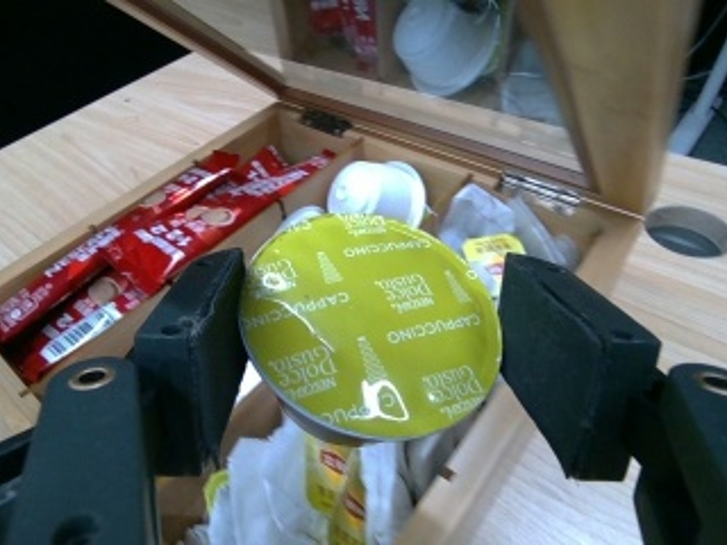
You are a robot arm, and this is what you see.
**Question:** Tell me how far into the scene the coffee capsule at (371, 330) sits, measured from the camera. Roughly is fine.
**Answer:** ~8 cm.

